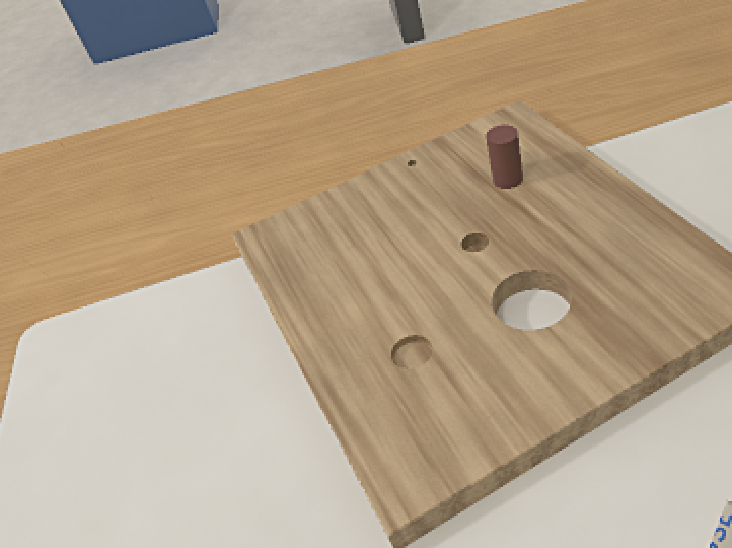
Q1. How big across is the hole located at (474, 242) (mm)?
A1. 14 mm

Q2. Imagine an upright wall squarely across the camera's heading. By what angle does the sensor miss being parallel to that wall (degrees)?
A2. 43 degrees

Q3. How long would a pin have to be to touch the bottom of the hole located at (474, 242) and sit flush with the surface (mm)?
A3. 8 mm

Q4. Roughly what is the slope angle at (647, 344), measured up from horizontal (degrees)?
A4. 0 degrees

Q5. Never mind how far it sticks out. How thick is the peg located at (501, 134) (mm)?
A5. 17 mm

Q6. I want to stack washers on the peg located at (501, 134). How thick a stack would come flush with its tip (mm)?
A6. 30 mm

